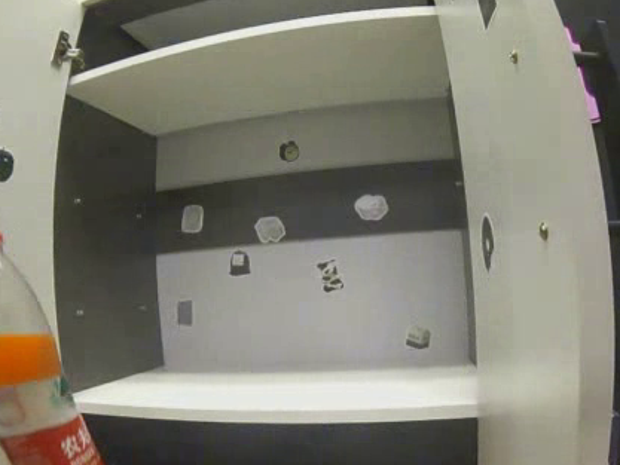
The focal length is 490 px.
the camera and the spot at (417, 387) less than 100 cm apart? Answer in JSON. Answer: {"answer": true}
How far apart are the spot at (259, 459) and the spot at (344, 235) in real space, point to point? (in centimetres) Answer in JSON. Answer: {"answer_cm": 48.7}
the spot at (67, 23) or the spot at (259, 459) nearer to camera
Answer in JSON. Answer: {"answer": "spot at (67, 23)"}
Is the spot at (183, 384) nearer than 40 cm to the camera or not? Answer in JSON. Answer: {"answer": false}
Compute the depth of the spot at (354, 384) in camera coordinates. (in centimetres) Answer in JSON. Answer: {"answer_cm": 55.8}
The spot at (183, 384) to the spot at (67, 23), how far? (in centimetres) Answer in JSON. Answer: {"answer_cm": 58.4}
How far is the spot at (544, 9) from me, looking through this camera? (in centimetres) Answer in JSON. Answer: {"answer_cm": 18.3}
